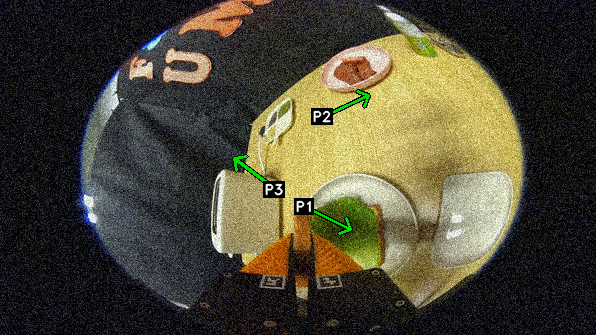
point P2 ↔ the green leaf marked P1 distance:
11 inches
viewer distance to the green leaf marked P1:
8 inches
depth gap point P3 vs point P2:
29 inches
